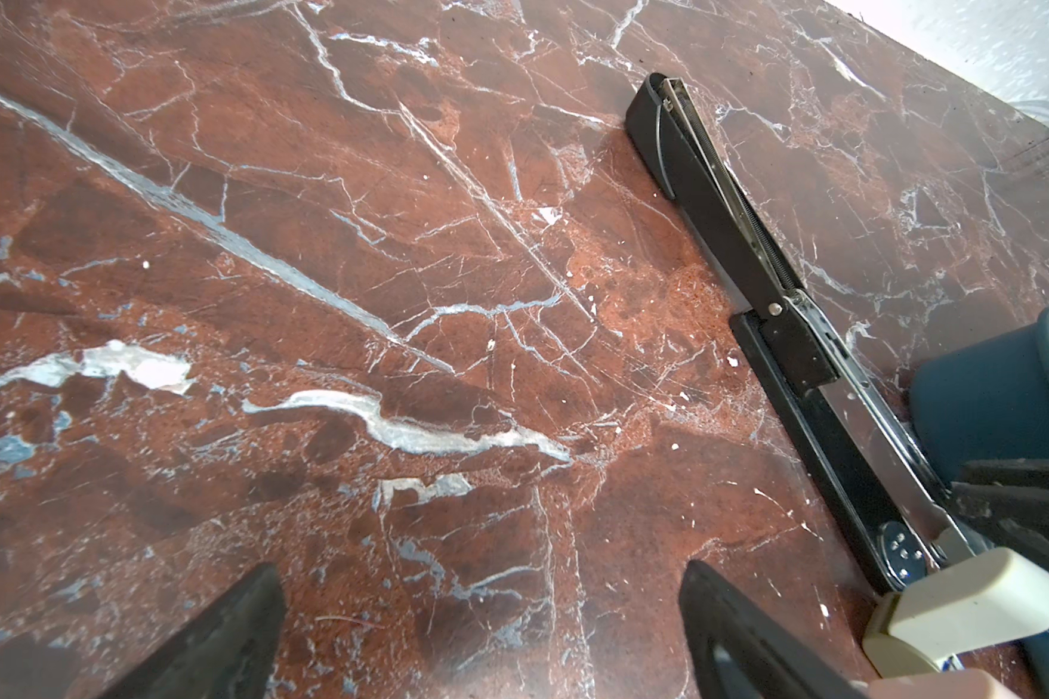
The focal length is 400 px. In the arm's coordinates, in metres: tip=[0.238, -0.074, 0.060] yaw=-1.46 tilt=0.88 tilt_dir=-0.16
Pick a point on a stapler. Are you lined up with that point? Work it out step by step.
Stapler: pixel (709, 185)
Where the gripper would land if it went straight down: (428, 567)
Error right in the picture ~ 0.142 m
Error up in the picture ~ 0.174 m
Picture right, in the arm's axes = (cos(yaw), sin(yaw)) = (cos(-1.46), sin(-1.46)) = (0.111, -0.994)
Picture up, in the arm's axes = (-sin(yaw), cos(yaw)) = (0.994, 0.111)
Move = error right * picture right + error up * picture up = 0.142 * (0.111, -0.994) + 0.174 * (0.994, 0.111) = (0.189, -0.122) m
Target = tip + move = (0.238, -0.074) + (0.189, -0.122) = (0.427, -0.196) m
Distance to move = sqrt(0.189**2 + (-0.122)**2) = 0.225 m
Lined up (within 0.02 m)? 0.225 >= 0.02, so no
